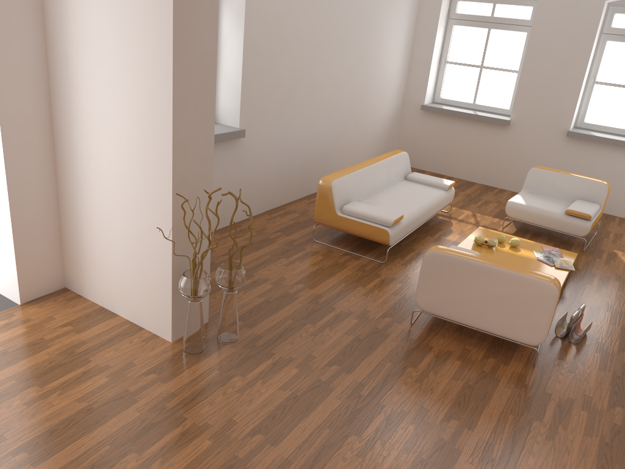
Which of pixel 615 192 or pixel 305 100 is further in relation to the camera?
pixel 615 192

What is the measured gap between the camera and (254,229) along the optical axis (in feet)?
18.2

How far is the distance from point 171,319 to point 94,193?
38.6 inches

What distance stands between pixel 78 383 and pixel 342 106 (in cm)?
485

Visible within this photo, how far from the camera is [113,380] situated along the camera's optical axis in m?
3.15

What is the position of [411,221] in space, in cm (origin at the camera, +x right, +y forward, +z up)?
(98, 538, 12)

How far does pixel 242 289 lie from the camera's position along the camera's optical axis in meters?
4.33

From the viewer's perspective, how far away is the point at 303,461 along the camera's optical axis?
2.72 m

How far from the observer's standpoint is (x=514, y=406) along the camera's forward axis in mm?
3303

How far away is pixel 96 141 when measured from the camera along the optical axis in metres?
3.43

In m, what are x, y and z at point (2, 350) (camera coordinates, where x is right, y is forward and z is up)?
(-1.90, 3.31, -0.71)

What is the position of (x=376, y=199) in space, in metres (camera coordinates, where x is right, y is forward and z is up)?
(0.68, 5.70, 0.37)

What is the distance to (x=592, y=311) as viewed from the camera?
4.59 m

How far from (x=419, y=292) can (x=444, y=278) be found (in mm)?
224

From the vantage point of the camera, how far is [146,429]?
2820 millimetres

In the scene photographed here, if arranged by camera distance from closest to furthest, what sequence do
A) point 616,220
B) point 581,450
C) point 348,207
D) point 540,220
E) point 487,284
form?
point 581,450, point 487,284, point 348,207, point 540,220, point 616,220

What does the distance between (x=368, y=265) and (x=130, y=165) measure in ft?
8.05

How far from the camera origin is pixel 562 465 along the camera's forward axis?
2884mm

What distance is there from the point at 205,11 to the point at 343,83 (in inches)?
155

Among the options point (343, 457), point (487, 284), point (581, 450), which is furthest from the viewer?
point (487, 284)

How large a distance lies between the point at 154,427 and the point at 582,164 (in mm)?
6675

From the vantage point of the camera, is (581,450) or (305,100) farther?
(305,100)

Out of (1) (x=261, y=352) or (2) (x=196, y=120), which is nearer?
(2) (x=196, y=120)
